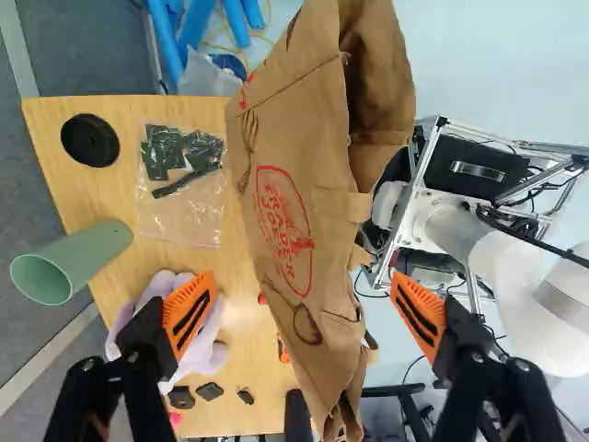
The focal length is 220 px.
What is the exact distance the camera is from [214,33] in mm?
900

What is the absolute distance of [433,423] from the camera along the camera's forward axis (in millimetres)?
2081

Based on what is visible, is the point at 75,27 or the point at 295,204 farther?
the point at 75,27

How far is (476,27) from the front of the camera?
3.217 feet

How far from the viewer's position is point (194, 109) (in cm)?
38.3

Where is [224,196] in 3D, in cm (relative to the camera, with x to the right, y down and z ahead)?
(-15.9, -6.5, 44.4)

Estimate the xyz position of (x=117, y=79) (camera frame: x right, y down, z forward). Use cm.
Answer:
(-55.3, -44.4, 63.9)

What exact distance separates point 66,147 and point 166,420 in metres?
0.518

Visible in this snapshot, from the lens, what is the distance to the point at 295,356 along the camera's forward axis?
27.2 centimetres

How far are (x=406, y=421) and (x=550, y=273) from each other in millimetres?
2527

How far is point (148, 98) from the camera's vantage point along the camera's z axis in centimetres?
37.3

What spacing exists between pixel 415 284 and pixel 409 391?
89.18 inches

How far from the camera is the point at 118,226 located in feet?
1.426

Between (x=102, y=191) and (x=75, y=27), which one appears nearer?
(x=102, y=191)

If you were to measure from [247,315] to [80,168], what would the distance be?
1.539 feet

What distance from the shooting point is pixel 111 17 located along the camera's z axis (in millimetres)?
608

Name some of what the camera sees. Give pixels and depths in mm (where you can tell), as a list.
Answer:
- bag [294,222]
- plastic pouch [182,184]: 428 mm

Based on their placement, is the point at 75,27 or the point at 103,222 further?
the point at 75,27
